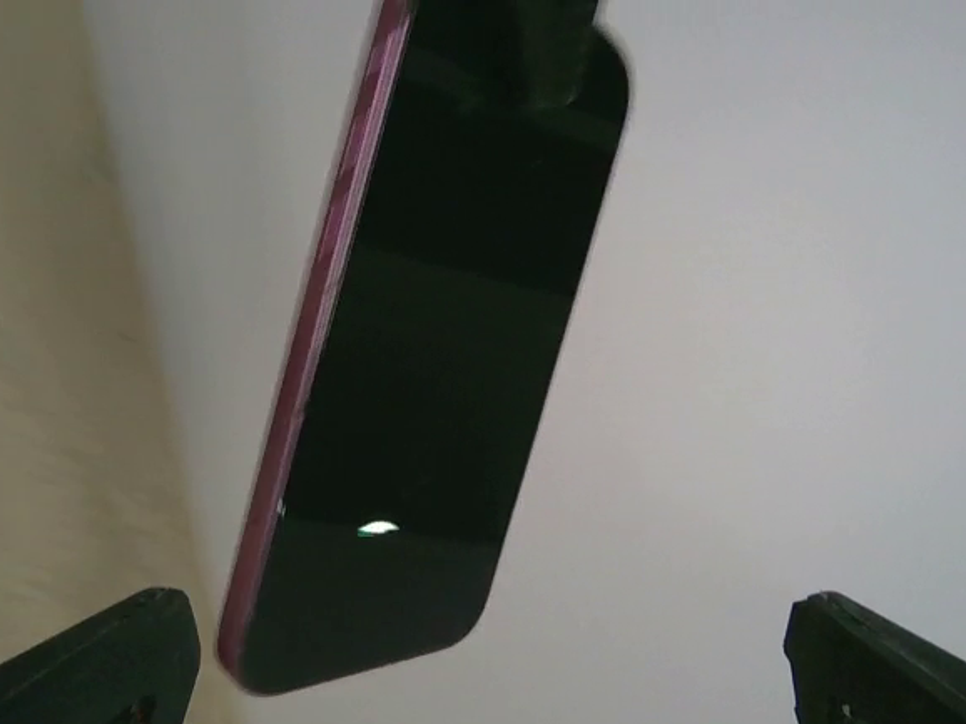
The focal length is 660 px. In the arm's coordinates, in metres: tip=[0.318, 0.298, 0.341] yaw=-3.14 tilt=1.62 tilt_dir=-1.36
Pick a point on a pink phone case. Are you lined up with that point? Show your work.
Pink phone case: at (256, 547)
Going straight down, the gripper lands: left of the image
Offset right in the image ≈ -0.014 m (measured in the arm's xy plane; from this camera angle, the point appears right of the landing spot)
Offset up in the image ≈ 0.014 m
Image right, in the arm's axes = (cos(yaw), sin(yaw)) = (cos(-3.14), sin(-3.14)) = (-1.000, -0.002)
Image up, in the arm's axes = (-sin(yaw), cos(yaw)) = (0.002, -1.000)
Move = offset right · image right + offset up · image up = -0.014 · (-1.000, -0.002) + 0.014 · (0.002, -1.000) = (0.014, -0.014) m
New position = tip + move = (0.318, 0.298) + (0.014, -0.014) = (0.332, 0.284) m
Length of the move = √(0.014² + (-0.014)²) = 0.01980 m
Lined up (within 0.02 m)? 0.01980 < 0.02, so yes
